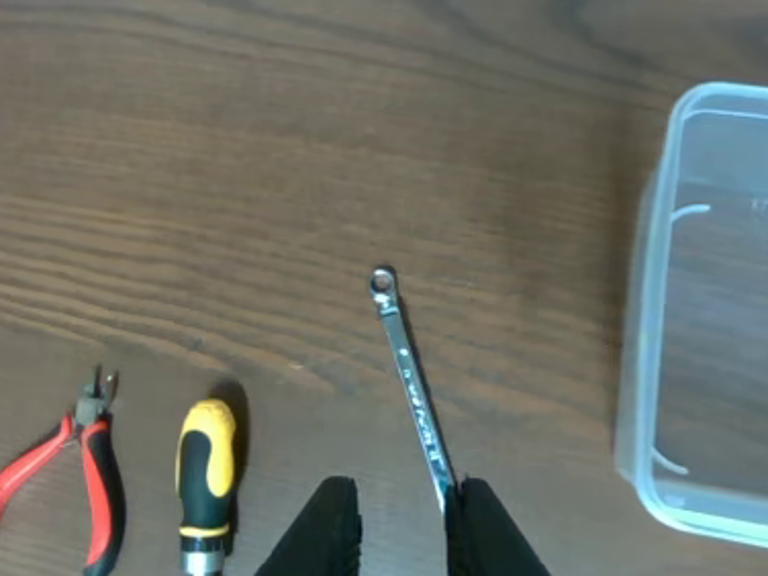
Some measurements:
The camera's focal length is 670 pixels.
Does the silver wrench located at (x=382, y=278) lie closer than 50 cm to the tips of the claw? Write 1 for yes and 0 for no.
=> 1
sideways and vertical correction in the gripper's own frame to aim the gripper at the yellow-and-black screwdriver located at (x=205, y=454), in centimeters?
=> The gripper should go 10.2 cm left and 15.5 cm down.
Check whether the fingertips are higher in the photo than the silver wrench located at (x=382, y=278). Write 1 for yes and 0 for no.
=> 0.
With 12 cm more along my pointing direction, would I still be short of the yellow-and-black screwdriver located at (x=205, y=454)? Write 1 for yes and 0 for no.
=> 1
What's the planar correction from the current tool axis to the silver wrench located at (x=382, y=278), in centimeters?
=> In the gripper's own frame, pointing the fingers straight at the silver wrench located at (x=382, y=278) calls for a shift of 1.4 cm left and 9.2 cm down.
